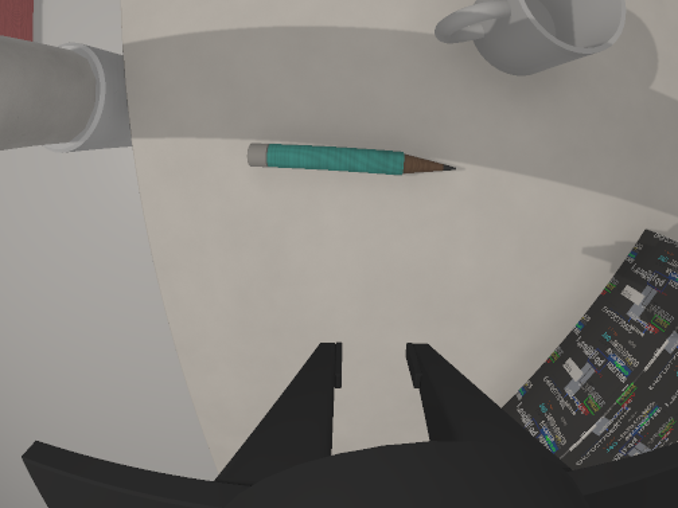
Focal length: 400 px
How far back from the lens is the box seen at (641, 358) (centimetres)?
21.3 cm from the camera.
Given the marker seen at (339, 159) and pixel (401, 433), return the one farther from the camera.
My answer is pixel (401, 433).
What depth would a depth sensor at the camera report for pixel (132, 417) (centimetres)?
The depth is 152.0 cm.
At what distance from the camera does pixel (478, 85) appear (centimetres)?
It's roughly 25.2 cm from the lens.
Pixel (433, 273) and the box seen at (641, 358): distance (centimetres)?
roughly 16.4 cm
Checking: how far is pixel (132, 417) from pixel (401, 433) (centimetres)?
My estimate is 162.7 cm.
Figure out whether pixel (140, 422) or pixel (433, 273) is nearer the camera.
Pixel (433, 273) is closest.
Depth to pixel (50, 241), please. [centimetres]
I'd estimate 131.2 cm.
